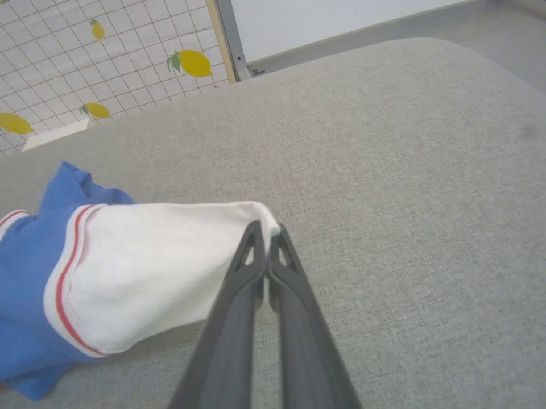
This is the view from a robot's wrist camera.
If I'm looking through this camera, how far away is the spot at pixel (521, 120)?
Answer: approximately 26.2 cm
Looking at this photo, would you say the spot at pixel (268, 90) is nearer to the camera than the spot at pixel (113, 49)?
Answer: yep
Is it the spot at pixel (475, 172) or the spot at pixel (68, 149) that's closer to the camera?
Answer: the spot at pixel (475, 172)
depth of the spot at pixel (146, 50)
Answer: approximately 68.8 cm
